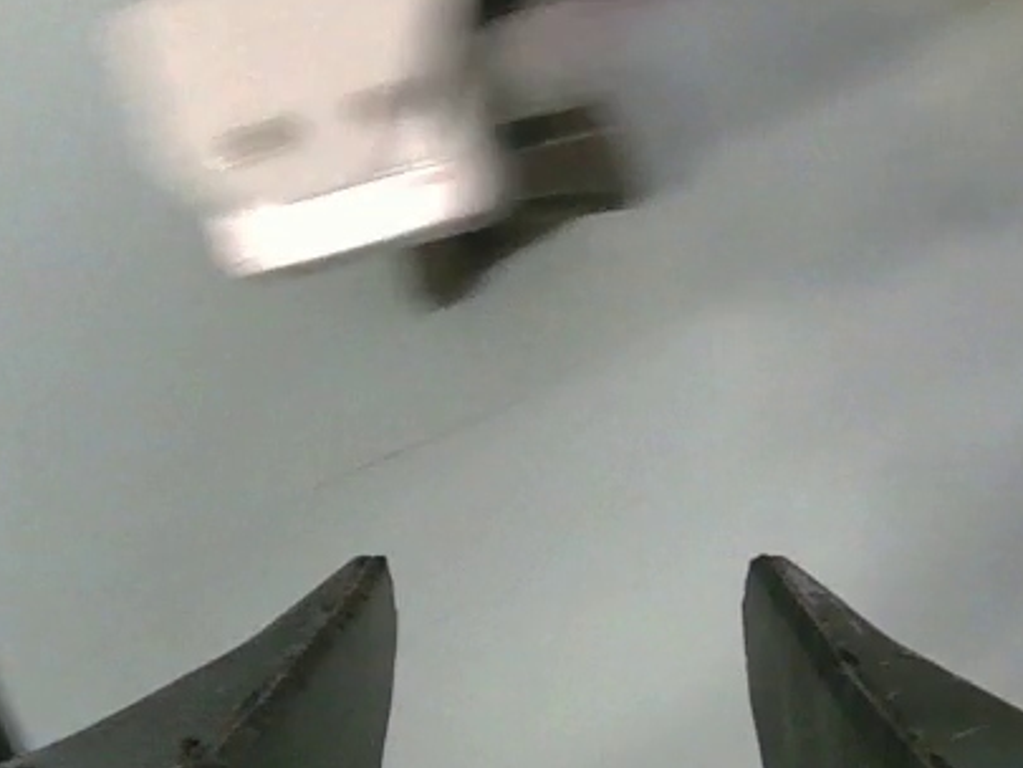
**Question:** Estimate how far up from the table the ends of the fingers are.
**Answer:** About 6.3 inches.

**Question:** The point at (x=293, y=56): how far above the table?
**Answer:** About 6.4 inches.

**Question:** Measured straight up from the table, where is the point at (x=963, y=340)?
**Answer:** About 0.0 inches.

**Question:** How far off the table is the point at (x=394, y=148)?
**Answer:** About 6.1 inches.

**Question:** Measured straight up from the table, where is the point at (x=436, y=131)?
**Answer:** About 6.2 inches.

